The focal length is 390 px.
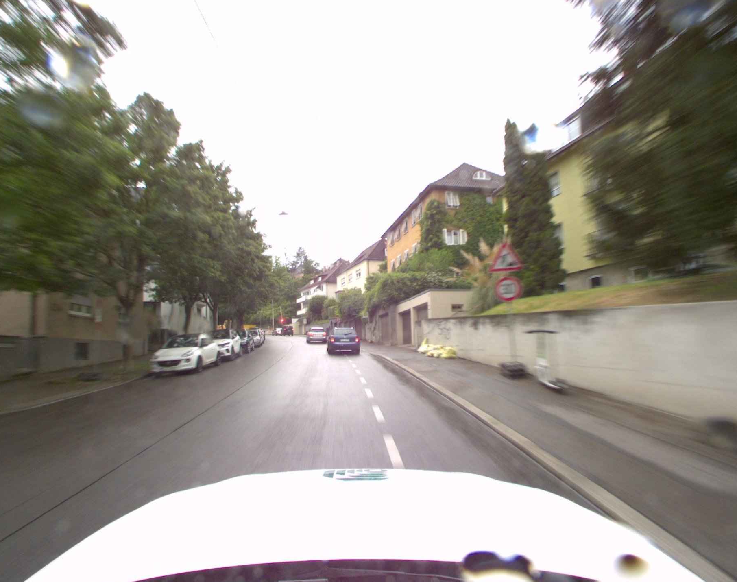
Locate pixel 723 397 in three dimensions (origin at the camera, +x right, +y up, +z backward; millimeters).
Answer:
(4161, -1250, -4776)

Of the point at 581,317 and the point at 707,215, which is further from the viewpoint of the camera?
the point at 581,317

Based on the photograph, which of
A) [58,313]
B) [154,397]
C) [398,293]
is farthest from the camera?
[398,293]

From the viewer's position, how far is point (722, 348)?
4825 mm

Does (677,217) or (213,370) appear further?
(213,370)

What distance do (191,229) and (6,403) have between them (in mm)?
7386

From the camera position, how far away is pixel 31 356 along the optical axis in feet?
46.9

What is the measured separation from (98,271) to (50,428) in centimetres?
814

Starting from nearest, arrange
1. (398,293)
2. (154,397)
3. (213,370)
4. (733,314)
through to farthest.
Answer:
1. (733,314)
2. (154,397)
3. (213,370)
4. (398,293)

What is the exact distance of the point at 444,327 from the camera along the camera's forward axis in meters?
16.5

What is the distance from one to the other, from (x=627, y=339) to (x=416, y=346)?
48.8 feet

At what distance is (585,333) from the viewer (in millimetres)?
7504

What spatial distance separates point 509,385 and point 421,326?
12610 mm

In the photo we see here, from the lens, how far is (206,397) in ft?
27.3

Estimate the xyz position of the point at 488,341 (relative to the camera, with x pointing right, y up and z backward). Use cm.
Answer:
(360, -154, -1205)

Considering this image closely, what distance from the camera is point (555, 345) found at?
335 inches

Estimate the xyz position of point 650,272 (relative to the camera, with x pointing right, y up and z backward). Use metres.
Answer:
(4.32, 0.26, -6.33)

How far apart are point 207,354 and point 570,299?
12978 mm

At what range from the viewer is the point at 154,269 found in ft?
54.1

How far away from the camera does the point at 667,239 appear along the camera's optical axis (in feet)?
21.5

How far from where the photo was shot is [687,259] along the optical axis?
21.8ft

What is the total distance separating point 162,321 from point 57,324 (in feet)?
48.2

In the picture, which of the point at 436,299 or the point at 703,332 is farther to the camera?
the point at 436,299
